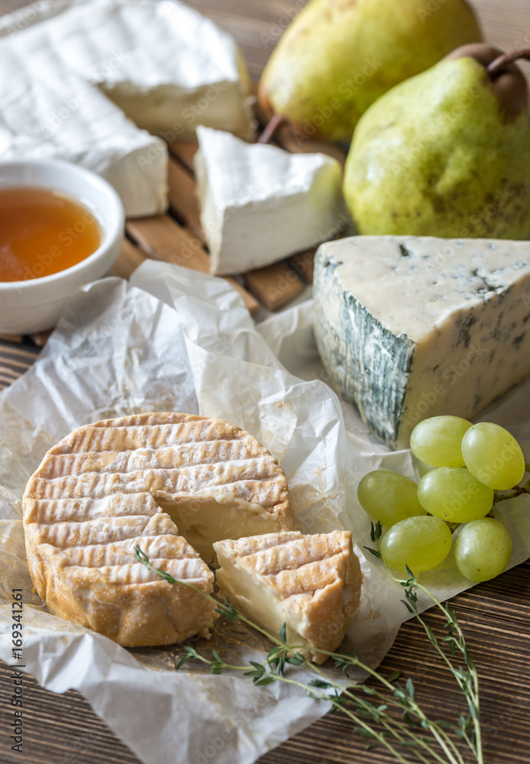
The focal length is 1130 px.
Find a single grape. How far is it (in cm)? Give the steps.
Pixel: (454, 495)
Edges: (418, 485), (492, 505)
Size in the image = √((492 - 418)² + (505 - 485)²) = 77 px
Actual size ≈ 2.4 cm
Distance = focal length · actual size / size in the image = 1130 · 2.4 / 77 = 35.2 cm
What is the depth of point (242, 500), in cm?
34.4
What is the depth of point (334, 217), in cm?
46.6
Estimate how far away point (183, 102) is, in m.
0.499
